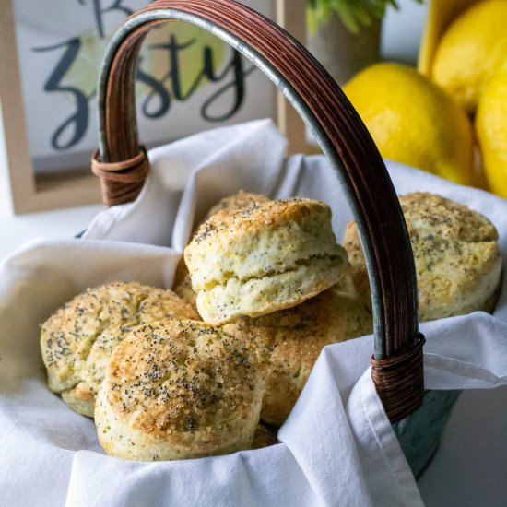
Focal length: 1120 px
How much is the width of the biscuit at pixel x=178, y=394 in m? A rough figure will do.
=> 0.06 metres
